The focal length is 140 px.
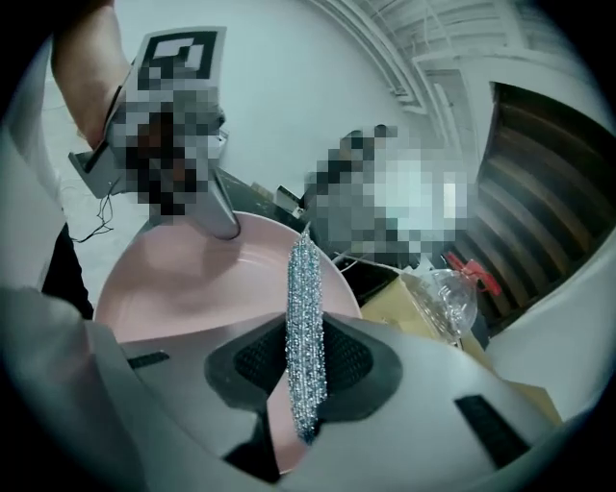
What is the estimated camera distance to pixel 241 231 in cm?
14.8

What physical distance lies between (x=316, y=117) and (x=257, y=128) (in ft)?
2.46

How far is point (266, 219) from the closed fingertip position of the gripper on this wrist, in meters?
0.10

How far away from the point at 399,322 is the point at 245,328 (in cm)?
33.3

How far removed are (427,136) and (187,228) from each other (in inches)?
122.73

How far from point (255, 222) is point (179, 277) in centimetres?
9.5

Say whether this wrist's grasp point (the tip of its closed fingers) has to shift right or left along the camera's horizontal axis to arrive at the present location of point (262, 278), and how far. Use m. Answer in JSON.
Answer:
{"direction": "left", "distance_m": 0.042}

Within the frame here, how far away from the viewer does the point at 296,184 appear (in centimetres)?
214.9

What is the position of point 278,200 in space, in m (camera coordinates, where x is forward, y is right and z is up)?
(2.027, -0.437, 0.604)

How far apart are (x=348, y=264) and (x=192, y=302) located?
638mm

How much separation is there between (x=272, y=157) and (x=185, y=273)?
209.2 centimetres

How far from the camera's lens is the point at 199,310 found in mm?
112

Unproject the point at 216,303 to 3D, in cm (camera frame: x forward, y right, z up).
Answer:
(12.3, -9.1, -6.0)

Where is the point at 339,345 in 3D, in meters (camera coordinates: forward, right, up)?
(0.073, 0.017, -0.060)

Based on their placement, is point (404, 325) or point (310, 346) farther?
point (404, 325)

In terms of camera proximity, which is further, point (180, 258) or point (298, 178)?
point (298, 178)

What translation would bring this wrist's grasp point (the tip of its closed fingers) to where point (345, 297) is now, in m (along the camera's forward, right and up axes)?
(0.028, 0.042, 0.000)

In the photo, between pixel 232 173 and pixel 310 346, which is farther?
pixel 232 173

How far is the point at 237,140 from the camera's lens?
1543 millimetres

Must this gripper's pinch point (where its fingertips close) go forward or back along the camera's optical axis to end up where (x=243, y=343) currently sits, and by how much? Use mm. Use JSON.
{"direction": "back", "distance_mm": 49}

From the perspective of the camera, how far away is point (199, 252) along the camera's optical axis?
130mm

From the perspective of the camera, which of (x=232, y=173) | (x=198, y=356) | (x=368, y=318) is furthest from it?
(x=232, y=173)

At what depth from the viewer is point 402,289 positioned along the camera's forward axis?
0.978 feet

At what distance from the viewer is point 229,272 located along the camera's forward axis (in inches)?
5.51

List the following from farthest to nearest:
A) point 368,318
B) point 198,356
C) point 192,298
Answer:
point 368,318 → point 192,298 → point 198,356

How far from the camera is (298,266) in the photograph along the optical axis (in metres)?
0.09

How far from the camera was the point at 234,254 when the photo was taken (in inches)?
5.85
